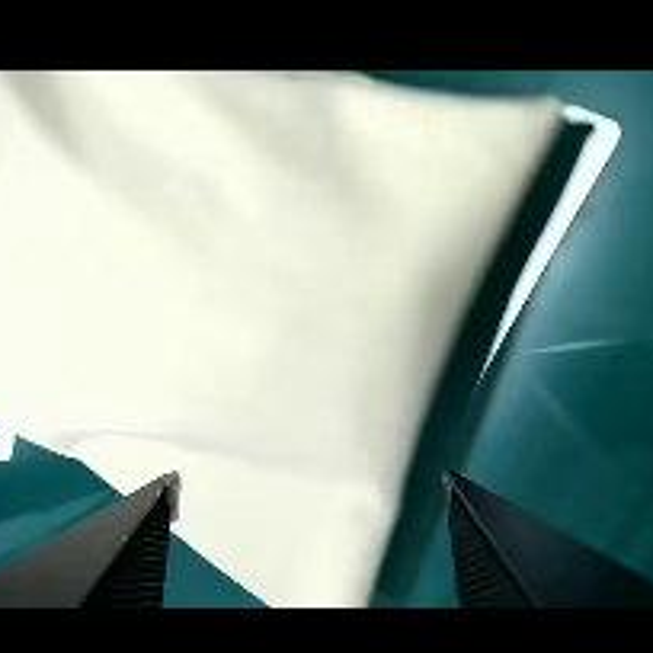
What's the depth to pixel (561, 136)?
195 mm

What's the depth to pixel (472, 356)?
215 mm

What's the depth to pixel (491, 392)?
213 mm

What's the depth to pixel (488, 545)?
139 mm

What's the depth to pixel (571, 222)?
197 mm

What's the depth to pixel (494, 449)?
214 mm

